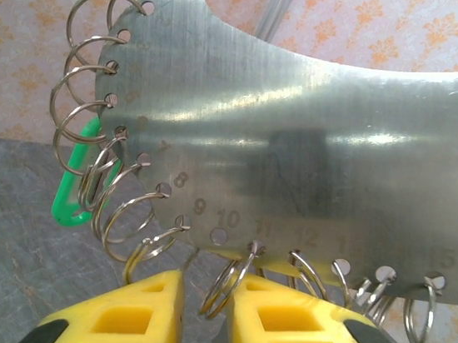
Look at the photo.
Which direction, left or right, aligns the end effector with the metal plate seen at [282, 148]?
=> Right.
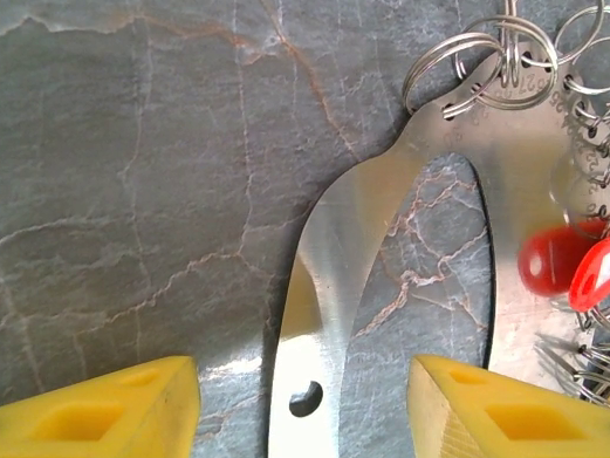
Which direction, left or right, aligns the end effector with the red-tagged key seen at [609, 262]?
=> Right.
